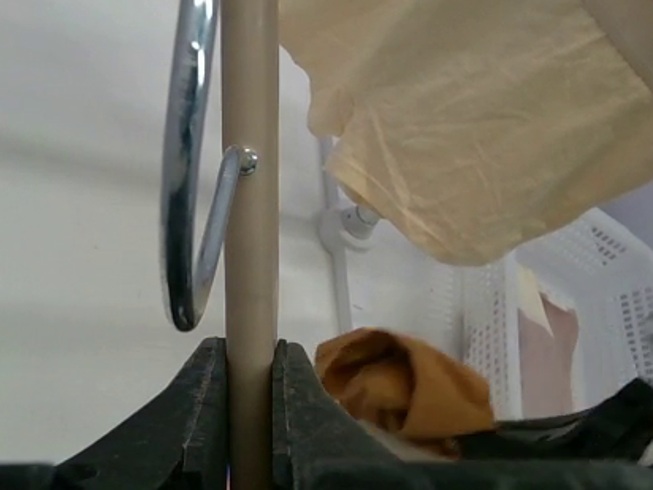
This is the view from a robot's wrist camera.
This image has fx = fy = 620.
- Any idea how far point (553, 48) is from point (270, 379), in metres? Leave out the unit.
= 0.33
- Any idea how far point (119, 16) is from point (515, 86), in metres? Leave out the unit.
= 0.39
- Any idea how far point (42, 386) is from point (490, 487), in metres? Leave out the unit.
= 0.43
